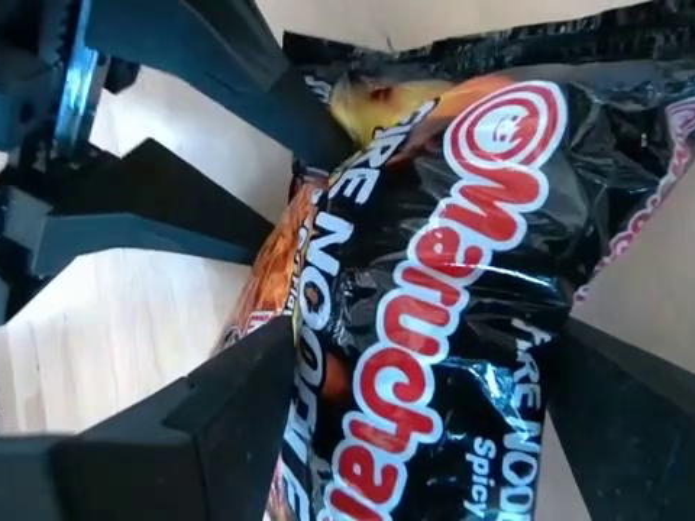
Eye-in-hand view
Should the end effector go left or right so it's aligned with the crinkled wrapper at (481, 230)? Right, that's it.
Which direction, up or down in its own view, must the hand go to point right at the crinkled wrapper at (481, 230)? Up, as the camera sees it.
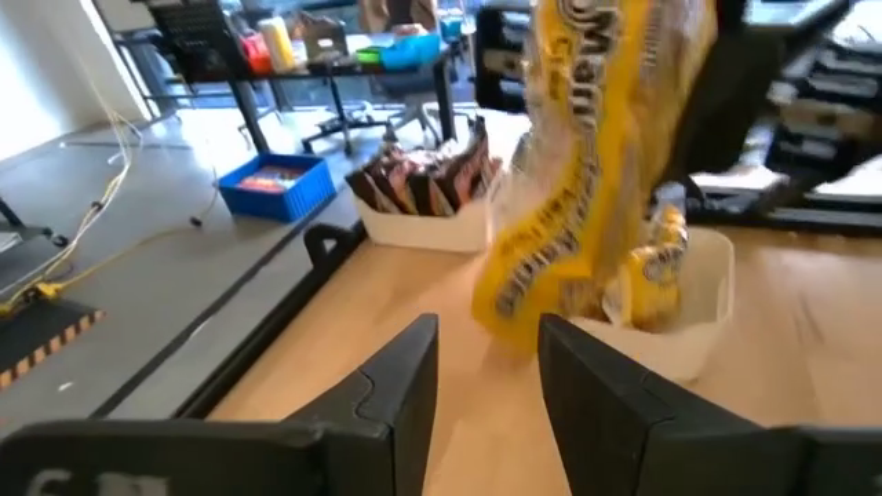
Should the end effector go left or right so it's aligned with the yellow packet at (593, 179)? Right, that's it.
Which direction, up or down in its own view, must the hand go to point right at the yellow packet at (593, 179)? Up, as the camera sees it.
